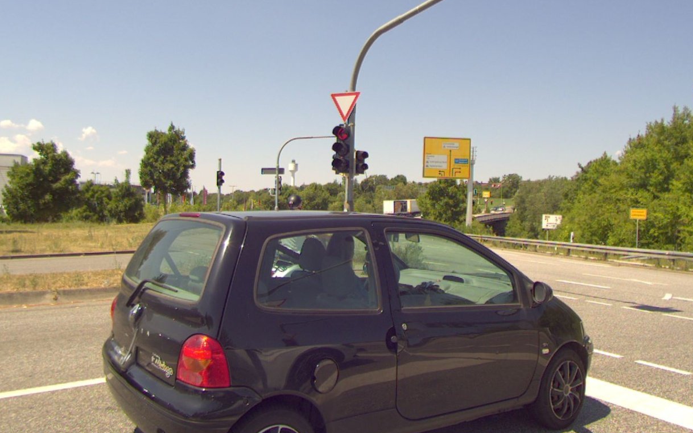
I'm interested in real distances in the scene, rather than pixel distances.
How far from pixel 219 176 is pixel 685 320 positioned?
17.1m

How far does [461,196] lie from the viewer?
60337 millimetres

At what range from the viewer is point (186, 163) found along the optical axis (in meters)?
44.0

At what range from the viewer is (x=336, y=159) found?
14.0 meters

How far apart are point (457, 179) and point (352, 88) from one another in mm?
48816

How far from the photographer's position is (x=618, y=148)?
4952cm

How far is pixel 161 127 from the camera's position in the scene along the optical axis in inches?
1752

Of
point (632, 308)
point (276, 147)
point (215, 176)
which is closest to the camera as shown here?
point (632, 308)

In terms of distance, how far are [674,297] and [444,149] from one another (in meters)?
39.5

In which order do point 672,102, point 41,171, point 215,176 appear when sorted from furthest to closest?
point 672,102 > point 41,171 > point 215,176

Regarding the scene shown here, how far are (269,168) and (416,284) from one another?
2994cm

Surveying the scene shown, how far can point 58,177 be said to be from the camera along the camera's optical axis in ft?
129

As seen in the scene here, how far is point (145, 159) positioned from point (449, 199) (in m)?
32.1

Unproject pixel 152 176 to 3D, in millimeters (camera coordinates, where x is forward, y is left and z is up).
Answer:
(43046, 15240, 2984)

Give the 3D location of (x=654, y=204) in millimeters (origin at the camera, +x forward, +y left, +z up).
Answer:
(37590, -19856, 781)

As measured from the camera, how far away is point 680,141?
1633 inches

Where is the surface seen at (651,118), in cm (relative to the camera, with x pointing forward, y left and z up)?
(4606, -2423, 755)

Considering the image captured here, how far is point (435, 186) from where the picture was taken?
62.4 metres

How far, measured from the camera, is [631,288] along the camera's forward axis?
12685 mm

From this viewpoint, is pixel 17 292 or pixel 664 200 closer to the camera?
pixel 17 292

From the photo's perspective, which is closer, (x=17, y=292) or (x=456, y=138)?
(x=17, y=292)

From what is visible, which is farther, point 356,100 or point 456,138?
point 456,138

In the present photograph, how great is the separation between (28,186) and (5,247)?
2874 cm
